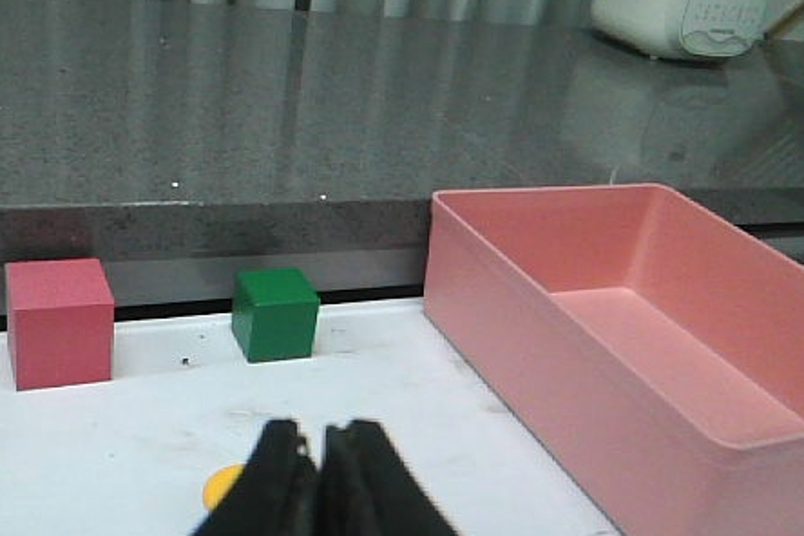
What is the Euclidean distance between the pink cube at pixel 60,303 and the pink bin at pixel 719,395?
0.480 m
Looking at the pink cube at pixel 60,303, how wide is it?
0.062 m
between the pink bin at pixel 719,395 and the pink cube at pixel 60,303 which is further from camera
the pink bin
